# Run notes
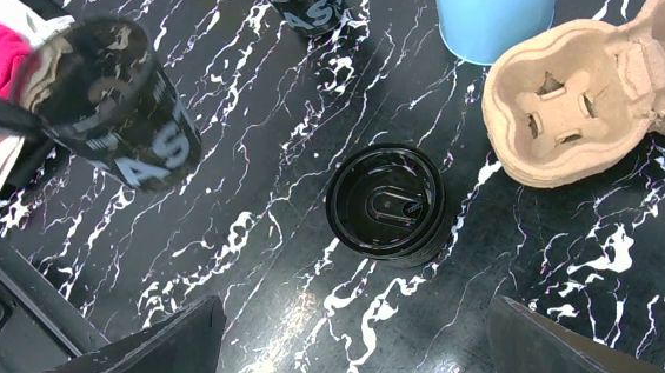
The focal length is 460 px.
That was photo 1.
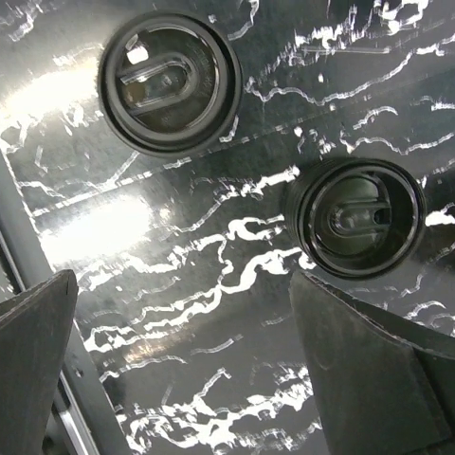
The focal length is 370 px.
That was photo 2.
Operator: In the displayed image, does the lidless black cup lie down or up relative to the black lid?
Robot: Down
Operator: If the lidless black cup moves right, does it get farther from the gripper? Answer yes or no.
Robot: Yes
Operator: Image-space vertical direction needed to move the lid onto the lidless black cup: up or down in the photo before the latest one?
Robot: Up
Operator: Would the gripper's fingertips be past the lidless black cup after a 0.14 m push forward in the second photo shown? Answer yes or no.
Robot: Yes
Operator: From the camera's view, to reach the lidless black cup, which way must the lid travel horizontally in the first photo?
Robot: Left
